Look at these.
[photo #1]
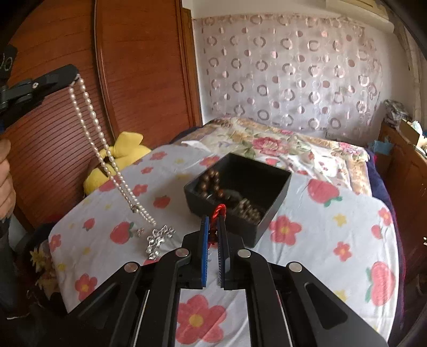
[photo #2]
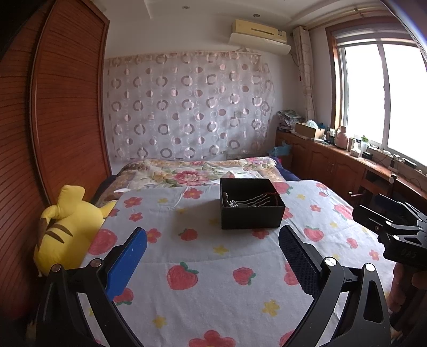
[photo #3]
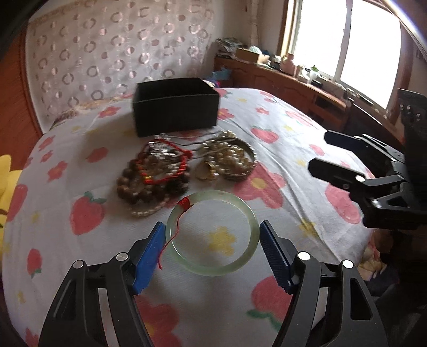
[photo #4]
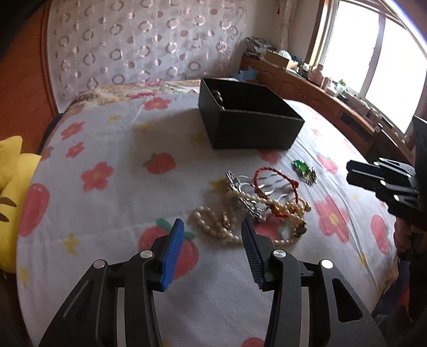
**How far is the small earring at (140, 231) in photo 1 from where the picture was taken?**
0.252 m

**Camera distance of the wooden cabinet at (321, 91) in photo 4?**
1.035 m

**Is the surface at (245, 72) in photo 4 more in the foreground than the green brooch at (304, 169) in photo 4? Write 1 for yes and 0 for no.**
0

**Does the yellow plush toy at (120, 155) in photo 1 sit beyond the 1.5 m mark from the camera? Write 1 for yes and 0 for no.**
0

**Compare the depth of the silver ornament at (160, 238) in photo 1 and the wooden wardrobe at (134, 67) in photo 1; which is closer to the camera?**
The silver ornament

